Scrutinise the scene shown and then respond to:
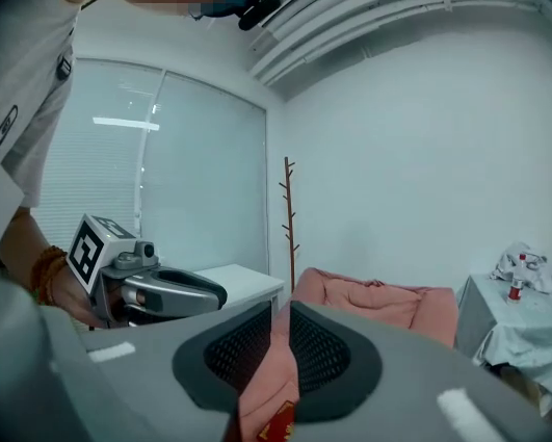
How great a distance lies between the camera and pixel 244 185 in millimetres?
1374

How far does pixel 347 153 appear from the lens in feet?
3.919

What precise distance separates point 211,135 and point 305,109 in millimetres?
1043

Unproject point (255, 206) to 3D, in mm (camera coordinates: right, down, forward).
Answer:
(-193, -136, 1449)

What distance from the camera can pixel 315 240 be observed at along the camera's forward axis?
4.655 feet

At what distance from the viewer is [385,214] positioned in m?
0.997

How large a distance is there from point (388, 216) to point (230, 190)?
1245 millimetres

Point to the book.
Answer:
(278, 423)

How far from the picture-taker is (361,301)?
49.8 centimetres

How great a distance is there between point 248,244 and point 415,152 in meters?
1.508

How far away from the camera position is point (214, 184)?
46.81 inches

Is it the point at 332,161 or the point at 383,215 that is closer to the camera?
the point at 383,215

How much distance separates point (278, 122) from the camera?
64.56 inches

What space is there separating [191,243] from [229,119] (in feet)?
3.639

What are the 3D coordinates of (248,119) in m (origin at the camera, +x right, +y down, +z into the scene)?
(-0.271, -0.999, 1.391)

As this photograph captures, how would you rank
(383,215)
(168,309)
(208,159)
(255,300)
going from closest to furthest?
(168,309)
(255,300)
(383,215)
(208,159)

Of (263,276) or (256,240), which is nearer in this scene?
(263,276)

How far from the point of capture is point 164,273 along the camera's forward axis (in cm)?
18.0
